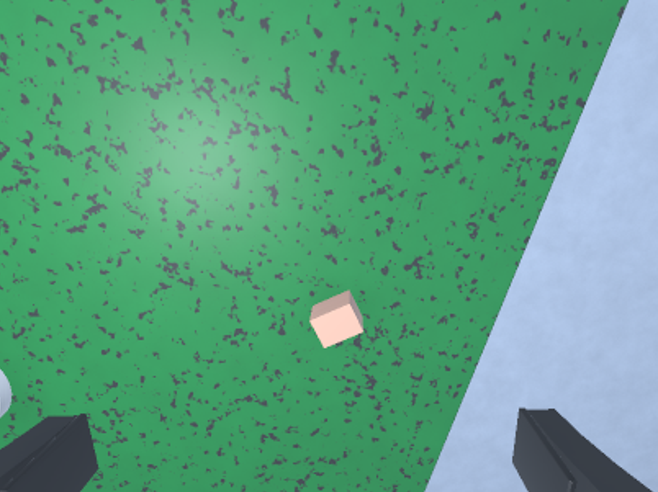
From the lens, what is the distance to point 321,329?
1.281ft

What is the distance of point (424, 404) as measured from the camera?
0.445m

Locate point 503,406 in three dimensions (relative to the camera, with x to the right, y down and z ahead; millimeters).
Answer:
(519, 487, 1209)

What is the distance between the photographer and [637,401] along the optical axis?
1.188 m

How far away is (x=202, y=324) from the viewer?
0.436 m

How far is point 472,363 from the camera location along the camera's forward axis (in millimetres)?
433

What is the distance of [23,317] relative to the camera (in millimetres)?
442

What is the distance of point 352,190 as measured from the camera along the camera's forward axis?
1.317 ft

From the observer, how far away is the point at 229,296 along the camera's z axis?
1.404ft

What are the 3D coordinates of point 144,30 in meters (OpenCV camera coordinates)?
(-0.142, -0.162, 0.383)

